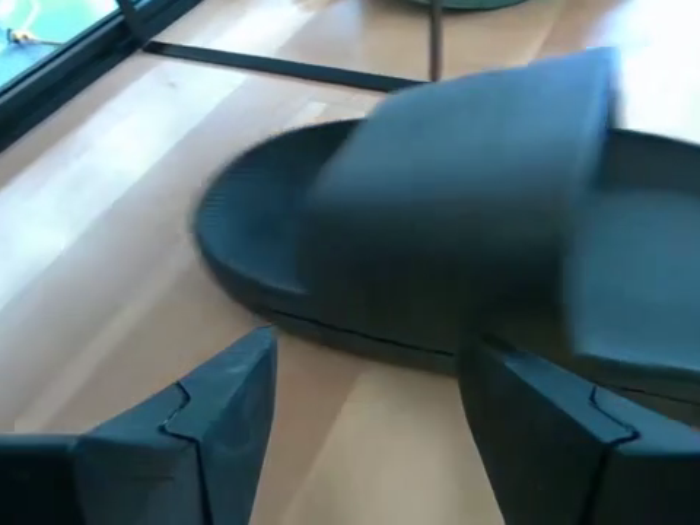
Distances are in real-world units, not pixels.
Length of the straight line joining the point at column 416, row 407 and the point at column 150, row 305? 4.1 in
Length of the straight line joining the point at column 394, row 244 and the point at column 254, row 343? 1.8 in
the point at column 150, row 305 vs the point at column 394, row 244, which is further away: the point at column 150, row 305
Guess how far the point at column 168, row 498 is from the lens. 1.9 in
